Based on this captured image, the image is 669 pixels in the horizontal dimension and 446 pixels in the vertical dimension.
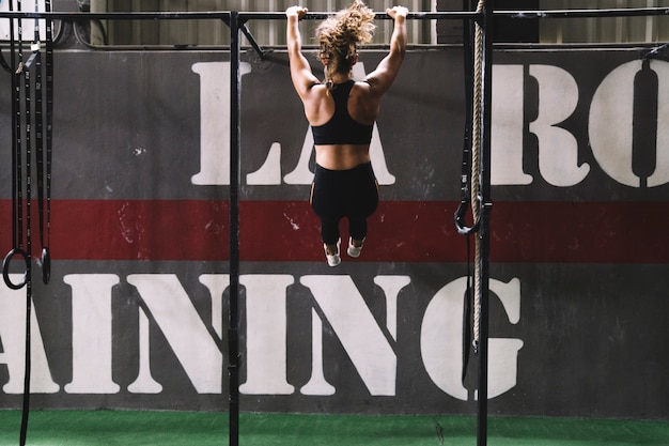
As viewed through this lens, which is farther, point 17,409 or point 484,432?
point 17,409

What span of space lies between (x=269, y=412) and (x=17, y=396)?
168 cm

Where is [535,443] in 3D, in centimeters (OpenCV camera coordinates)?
(119, 130, 346)

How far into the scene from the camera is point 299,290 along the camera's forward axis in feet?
12.6

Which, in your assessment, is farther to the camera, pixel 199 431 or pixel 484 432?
pixel 199 431

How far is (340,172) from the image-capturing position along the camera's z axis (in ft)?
9.06

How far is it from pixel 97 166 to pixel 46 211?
1.57ft

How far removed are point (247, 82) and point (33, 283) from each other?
76.6 inches

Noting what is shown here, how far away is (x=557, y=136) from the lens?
3.76m

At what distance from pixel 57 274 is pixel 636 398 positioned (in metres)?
3.87

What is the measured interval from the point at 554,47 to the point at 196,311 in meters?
2.89

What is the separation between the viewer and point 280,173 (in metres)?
3.84

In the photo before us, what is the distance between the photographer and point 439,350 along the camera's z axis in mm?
3820

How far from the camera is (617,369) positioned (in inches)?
149

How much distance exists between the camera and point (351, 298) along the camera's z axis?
3.83 metres

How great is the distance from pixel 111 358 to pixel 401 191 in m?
2.21

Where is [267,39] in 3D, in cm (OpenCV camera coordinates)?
(-46, -126, 402)

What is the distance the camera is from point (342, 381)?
3854 millimetres

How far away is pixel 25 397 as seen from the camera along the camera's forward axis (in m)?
2.94

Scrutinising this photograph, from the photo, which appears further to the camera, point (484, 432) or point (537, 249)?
point (537, 249)

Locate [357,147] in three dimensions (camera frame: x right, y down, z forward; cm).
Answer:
(11, -36, 276)
